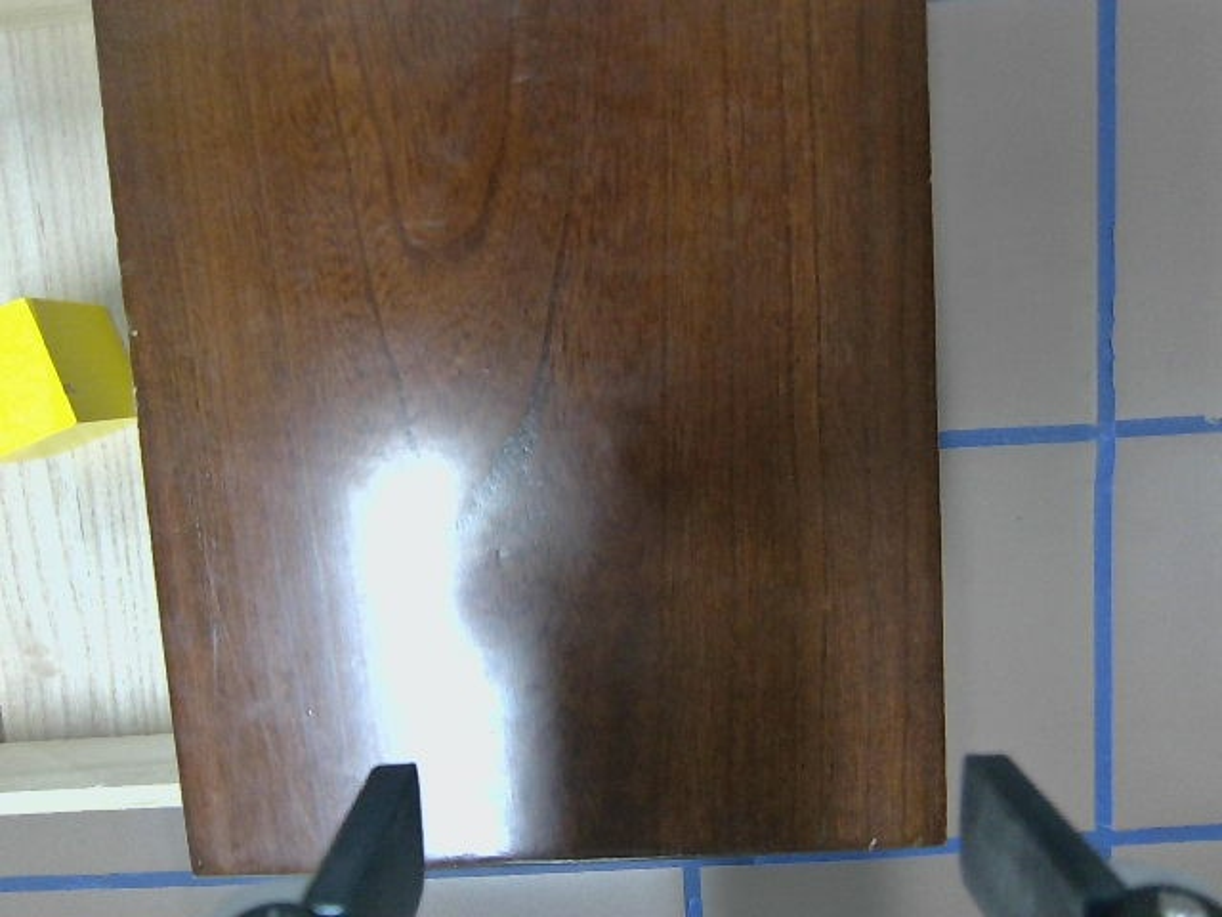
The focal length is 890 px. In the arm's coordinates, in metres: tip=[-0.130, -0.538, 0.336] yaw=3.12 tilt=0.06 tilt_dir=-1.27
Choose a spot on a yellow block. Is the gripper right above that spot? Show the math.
Yellow block: at (65, 371)
Where the gripper would land: (664, 613)
Error right in the image ≈ -0.222 m
Error up in the image ≈ 0.087 m
Image right, in the arm's axes = (cos(yaw), sin(yaw)) = (cos(3.12), sin(3.12)) = (-1.000, 0.022)
Image up, in the arm's axes = (-sin(yaw), cos(yaw)) = (-0.022, -1.000)
Move = error right · image right + error up · image up = -0.222 · (-1.000, 0.022) + 0.087 · (-0.022, -1.000) = (0.220, -0.092) m
Goal = tip + move = (-0.130, -0.538) + (0.220, -0.092) = (0.090, -0.630) m
Length of the move = √(0.220² + (-0.092)²) = 0.238 m
Lined up (within 0.02 m)? 0.238 ≥ 0.02, so no
